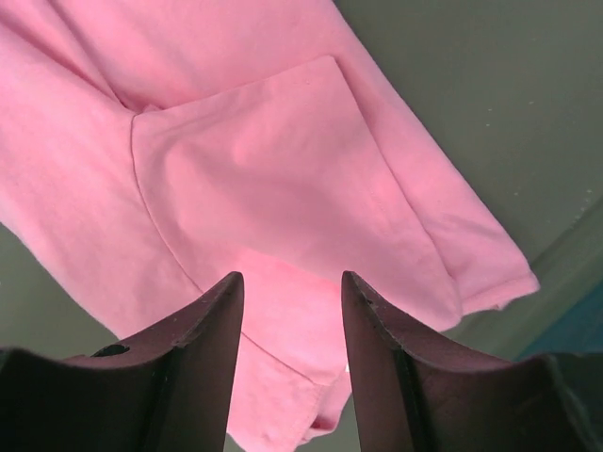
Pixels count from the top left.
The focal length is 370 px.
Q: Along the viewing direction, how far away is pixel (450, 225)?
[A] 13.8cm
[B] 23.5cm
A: B
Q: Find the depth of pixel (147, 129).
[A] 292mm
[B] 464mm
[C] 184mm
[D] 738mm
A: C
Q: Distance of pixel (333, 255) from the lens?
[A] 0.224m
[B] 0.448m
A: A
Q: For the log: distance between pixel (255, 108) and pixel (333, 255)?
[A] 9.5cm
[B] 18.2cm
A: A
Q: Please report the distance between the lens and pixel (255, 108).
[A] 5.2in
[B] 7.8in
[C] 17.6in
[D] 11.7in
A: B
